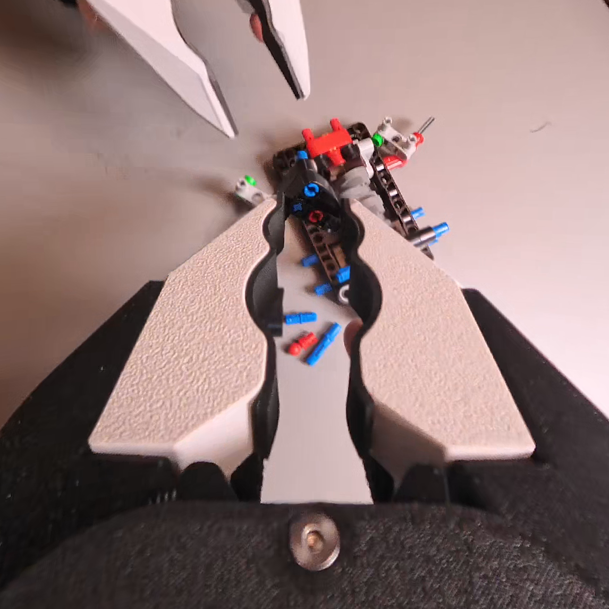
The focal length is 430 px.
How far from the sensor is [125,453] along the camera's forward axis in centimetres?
6.8

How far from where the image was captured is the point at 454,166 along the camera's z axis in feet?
0.773

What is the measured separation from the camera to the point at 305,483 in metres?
0.212

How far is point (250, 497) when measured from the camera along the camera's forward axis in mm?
209

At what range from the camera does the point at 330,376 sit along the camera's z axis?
8.59 inches

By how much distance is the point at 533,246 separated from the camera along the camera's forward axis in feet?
0.761

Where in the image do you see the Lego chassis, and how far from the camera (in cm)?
(350,172), 18.7 cm

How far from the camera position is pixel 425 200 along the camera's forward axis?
232 millimetres

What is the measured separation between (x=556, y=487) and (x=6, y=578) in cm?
6.9

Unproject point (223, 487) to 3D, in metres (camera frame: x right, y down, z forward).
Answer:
(-0.011, 0.024, 0.063)

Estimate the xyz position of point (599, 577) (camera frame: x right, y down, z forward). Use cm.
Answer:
(3.4, 3.1, 5.4)

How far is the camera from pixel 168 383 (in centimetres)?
7.6

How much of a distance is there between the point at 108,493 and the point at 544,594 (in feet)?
0.176
